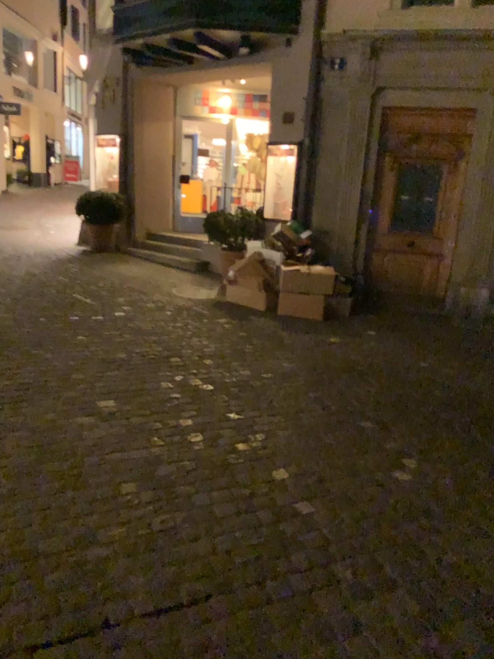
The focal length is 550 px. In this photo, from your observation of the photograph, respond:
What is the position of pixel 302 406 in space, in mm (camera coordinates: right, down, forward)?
(371, 521, 3709)

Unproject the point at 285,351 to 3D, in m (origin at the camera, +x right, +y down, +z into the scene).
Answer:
(0.35, 0.20, 4.86)

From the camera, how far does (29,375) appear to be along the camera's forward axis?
3.81 m

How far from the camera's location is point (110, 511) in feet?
7.62

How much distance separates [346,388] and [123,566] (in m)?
2.51

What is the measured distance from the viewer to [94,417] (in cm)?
322

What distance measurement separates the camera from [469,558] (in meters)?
2.22

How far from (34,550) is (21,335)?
2.97 m

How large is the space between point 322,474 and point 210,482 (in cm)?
59

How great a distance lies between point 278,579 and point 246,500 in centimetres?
53

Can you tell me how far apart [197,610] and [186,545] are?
344 millimetres

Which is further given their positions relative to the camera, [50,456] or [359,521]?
[50,456]

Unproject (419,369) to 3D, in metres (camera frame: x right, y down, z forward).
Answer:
(1.50, 0.35, 4.77)

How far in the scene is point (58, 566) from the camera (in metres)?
1.97

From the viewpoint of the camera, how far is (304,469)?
2845 millimetres

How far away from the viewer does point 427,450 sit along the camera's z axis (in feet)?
10.6

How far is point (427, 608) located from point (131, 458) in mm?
1513

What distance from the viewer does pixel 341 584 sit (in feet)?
6.58

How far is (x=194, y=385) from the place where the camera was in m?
3.85
